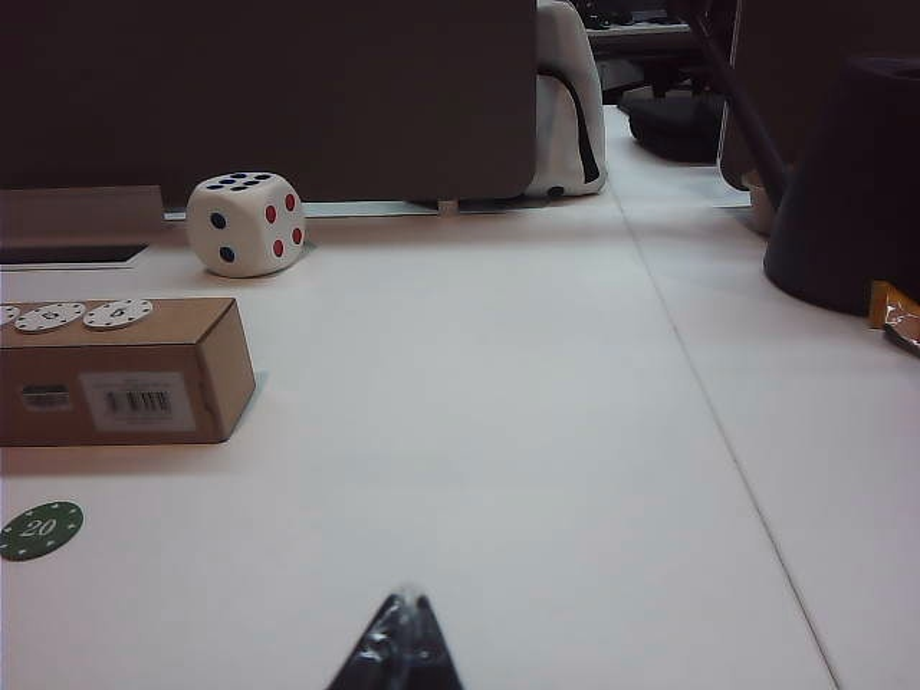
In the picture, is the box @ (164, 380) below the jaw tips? No.
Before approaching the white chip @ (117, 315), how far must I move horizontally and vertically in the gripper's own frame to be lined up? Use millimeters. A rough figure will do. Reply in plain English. The alignment correction needed for the white chip @ (117, 315) in the gripper's frame is 206mm left and 109mm down.
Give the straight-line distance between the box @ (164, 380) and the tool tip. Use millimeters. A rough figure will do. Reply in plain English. Distance from the claw tips to the box is estimated at 321mm.
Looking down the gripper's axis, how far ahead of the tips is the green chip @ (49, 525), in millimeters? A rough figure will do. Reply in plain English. Only counting the approach direction, the green chip @ (49, 525) is forward of the fingertip plane by 170mm.
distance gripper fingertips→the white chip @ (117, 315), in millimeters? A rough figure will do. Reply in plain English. The distance separating the white chip @ (117, 315) from the fingertips is 361mm.
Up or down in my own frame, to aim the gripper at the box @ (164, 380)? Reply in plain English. For pointing at the box @ (164, 380), the required vertical shift in the end effector's frame is down.
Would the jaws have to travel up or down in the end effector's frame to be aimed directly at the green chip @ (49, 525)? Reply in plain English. For pointing at the green chip @ (49, 525), the required vertical shift in the gripper's own frame is down.
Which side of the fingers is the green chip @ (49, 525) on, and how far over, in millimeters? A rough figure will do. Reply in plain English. To be in line with the green chip @ (49, 525), the fingertips should slide 208mm left.
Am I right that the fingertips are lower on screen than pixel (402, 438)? Yes.
